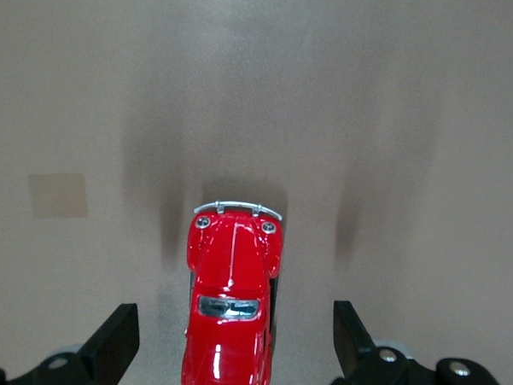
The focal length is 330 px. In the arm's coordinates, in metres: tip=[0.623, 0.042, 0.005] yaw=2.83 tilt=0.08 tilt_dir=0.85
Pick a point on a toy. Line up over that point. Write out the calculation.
Toy: pixel (231, 300)
Going straight down, the gripper lands at: (237, 308)
Offset right in the image ≈ 0.000 m
Offset up in the image ≈ 0.017 m
Image right, in the arm's axes = (cos(yaw), sin(yaw)) = (cos(2.83), sin(2.83)) = (-0.952, 0.307)
Image up, in the arm's axes = (-sin(yaw), cos(yaw)) = (-0.307, -0.952)
Move = offset right · image right + offset up · image up = 0.000 · (-0.952, 0.307) + 0.017 · (-0.307, -0.952) = (-0.005, -0.016) m
New position = tip + move = (0.623, 0.042) + (-0.005, -0.016) = (0.618, 0.026) m
Length of the move = √((-0.005)² + (-0.016)²) = 0.017 m
Already lined up (within 0.02 m)? 0.017 < 0.02, so yes
